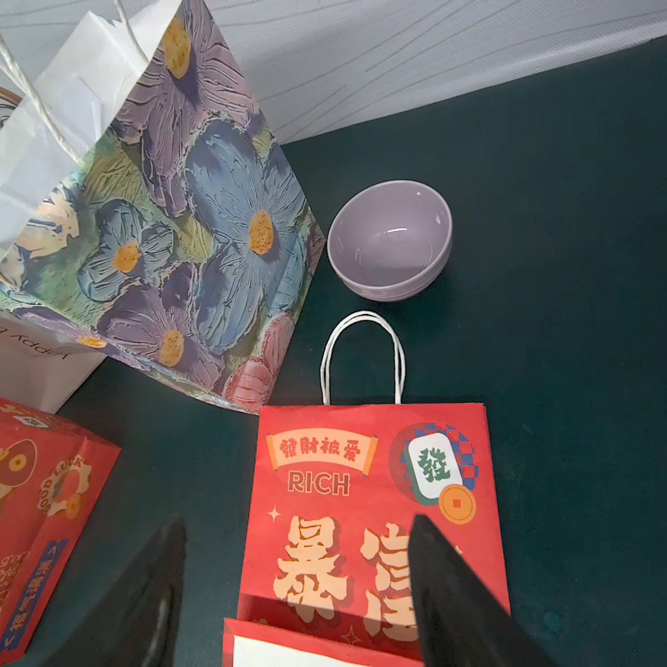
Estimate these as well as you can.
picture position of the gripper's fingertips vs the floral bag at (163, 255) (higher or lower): lower
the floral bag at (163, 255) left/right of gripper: left
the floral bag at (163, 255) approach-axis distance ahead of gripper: 7.0 inches
